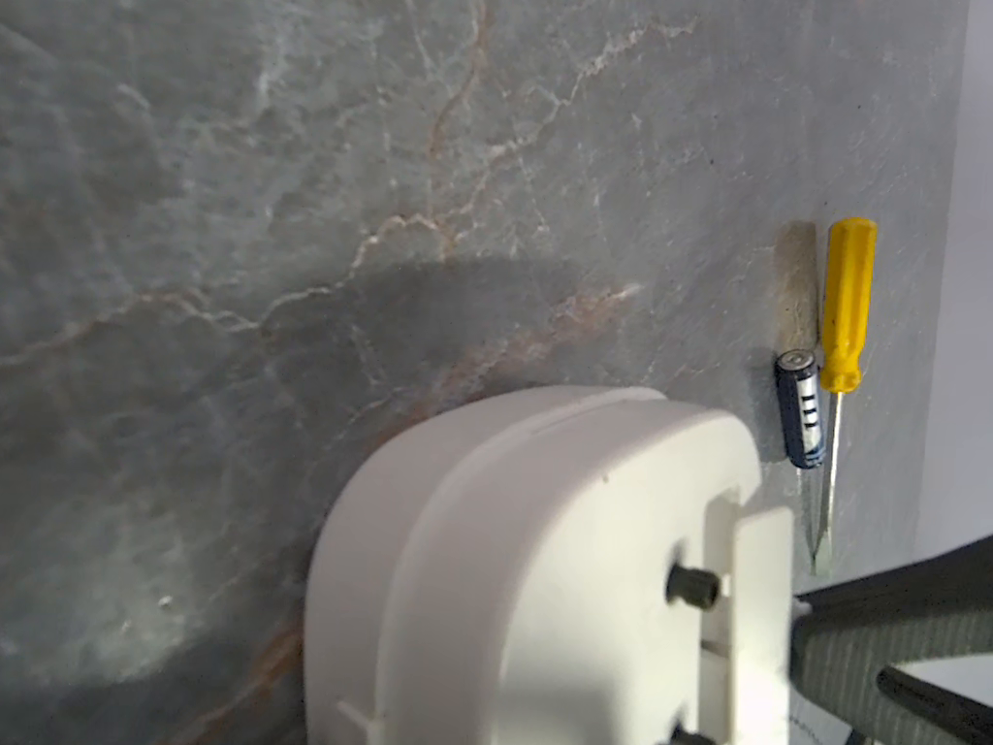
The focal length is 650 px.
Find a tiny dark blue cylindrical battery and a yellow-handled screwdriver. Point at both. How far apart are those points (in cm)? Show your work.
Tiny dark blue cylindrical battery: at (799, 372), depth ≈ 24.0 cm
Yellow-handled screwdriver: at (850, 239), depth ≈ 25.8 cm
Offset in the image plane ≈ 5.8 cm
Depth offset = 25.8 − 24.0 = 1.8 cm
Distance = √(offset in the image plane² + depth offset²) = √(5.8² + 1.8²) = 6.1 cm
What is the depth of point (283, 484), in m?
0.095
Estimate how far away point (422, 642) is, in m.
0.079
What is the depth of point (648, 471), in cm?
9.2
